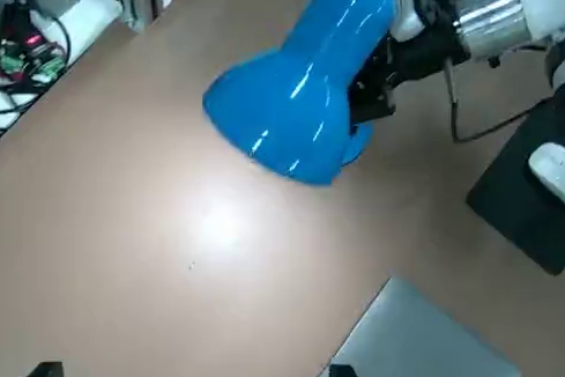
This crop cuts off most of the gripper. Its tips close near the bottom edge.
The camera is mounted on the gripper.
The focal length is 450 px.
> Tell me whether the jaws would still fall short of the untouched lampshade at pixel (296, 98) once pushed 10 centimeters along their axis.
yes
